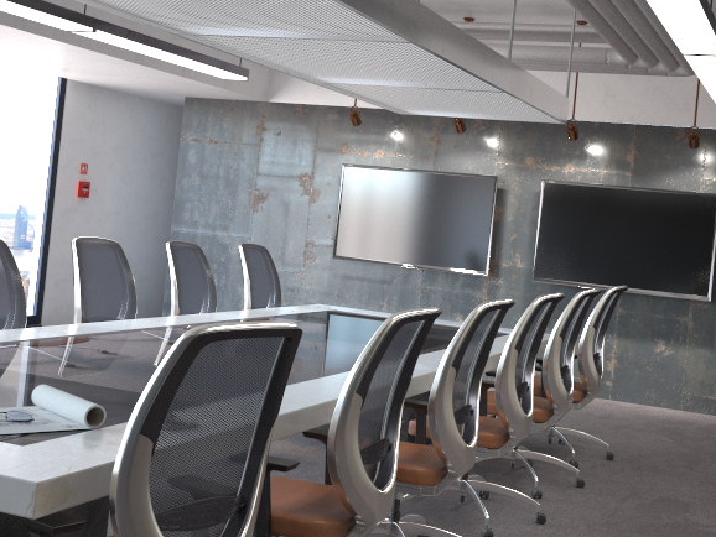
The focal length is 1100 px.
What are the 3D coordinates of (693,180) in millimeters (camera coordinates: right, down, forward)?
(3012, -792, 9692)

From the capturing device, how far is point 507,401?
17.3 ft

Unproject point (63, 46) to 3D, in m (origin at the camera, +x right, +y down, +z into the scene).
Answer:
(-2.29, -1.73, 8.61)

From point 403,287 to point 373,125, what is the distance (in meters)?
1.65

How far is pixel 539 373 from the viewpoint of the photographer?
33.7ft

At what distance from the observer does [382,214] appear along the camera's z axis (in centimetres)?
1076

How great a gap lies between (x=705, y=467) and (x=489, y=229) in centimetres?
360

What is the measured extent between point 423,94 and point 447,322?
166 centimetres

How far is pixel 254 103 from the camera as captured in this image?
1145 centimetres

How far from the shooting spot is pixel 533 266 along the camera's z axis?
33.7ft

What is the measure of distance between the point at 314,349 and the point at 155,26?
5.96ft

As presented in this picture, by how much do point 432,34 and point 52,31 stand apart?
3985mm

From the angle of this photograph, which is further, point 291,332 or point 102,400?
point 102,400

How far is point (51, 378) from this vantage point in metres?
4.11

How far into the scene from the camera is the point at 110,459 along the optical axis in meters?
2.93

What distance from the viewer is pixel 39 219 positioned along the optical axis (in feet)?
37.0

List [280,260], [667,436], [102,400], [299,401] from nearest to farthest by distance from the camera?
[102,400], [299,401], [667,436], [280,260]

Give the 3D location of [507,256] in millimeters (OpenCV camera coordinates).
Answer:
(1419, -112, 10387)

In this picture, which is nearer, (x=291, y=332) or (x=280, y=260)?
(x=291, y=332)

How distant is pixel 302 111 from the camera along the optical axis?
11.2 metres

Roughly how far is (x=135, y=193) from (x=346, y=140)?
294cm

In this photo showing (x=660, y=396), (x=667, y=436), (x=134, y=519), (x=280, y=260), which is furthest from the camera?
(x=280, y=260)
